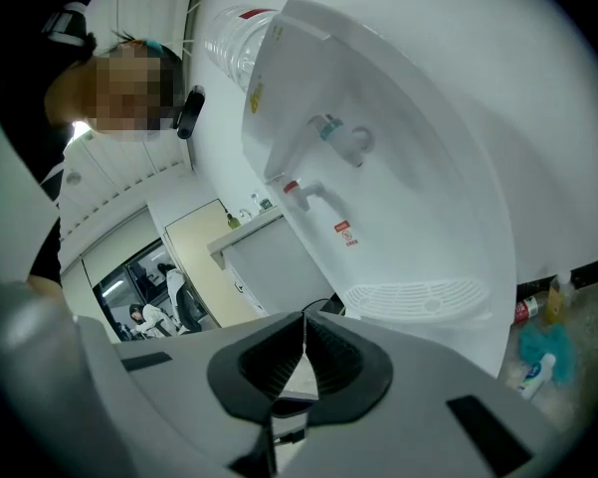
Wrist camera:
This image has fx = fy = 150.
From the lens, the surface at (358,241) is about 229 mm away.
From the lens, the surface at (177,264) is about 1870 mm away.
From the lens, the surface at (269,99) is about 160 mm away.
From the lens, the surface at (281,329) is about 80 mm away.
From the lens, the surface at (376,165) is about 148 mm away.
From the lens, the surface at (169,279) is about 1544 mm away.
